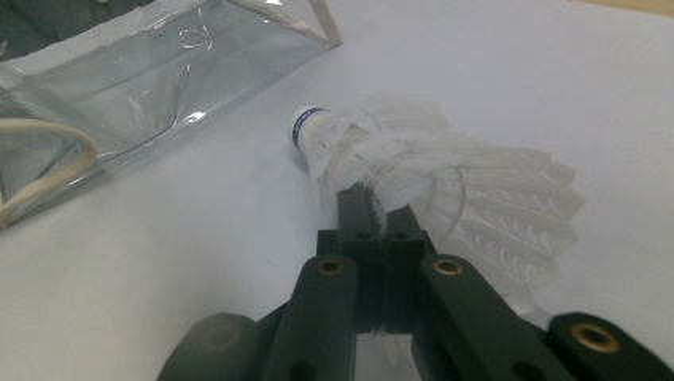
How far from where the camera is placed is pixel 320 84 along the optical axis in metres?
0.23

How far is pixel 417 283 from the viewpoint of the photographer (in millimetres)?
72

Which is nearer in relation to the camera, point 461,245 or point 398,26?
point 461,245

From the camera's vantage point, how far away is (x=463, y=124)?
0.603 feet

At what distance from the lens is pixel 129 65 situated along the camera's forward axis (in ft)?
0.98

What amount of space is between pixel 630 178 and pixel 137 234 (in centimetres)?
22.8

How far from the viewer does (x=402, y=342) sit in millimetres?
96

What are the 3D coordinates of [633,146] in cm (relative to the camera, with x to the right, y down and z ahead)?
(13.5, -2.0, 15.6)

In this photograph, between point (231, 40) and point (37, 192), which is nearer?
point (37, 192)

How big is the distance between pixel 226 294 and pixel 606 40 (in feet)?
0.85

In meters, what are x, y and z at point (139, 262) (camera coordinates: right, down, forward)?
(-0.092, 0.034, 0.161)

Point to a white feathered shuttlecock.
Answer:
(414, 167)

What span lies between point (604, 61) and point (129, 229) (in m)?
0.28

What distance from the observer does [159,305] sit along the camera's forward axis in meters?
0.14

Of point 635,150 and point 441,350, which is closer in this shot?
point 441,350

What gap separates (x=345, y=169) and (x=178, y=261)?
0.286ft

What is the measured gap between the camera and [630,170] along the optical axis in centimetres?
14.8

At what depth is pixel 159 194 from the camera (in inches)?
7.42
